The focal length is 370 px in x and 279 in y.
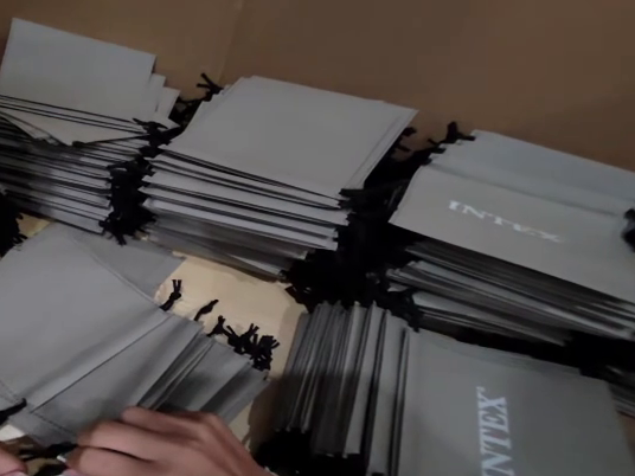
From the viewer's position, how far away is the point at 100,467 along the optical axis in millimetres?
158

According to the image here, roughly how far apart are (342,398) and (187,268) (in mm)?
228

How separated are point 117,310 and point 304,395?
18.9cm

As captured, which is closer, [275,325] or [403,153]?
[275,325]

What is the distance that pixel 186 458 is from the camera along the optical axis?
18.1 cm

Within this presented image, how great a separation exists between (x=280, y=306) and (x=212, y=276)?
8.5 centimetres

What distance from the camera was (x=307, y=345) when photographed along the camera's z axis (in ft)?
1.186

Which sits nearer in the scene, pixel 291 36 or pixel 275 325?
pixel 275 325

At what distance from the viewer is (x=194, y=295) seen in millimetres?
379

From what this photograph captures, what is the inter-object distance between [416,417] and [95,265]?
12.86 inches

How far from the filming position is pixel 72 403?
228 mm

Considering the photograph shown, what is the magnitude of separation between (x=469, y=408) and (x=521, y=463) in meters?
0.054

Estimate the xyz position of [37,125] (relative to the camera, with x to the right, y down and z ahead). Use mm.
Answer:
(-256, -153, 317)

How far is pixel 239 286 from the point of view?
1.363ft

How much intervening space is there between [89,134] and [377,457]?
43.9 cm

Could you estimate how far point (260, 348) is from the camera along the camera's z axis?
0.341 meters

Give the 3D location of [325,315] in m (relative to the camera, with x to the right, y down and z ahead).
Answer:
(0.010, 0.100, 0.393)

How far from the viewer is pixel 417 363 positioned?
35.0cm

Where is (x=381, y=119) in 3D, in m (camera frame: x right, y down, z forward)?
(0.049, -0.145, 0.440)

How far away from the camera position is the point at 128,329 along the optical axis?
298 millimetres
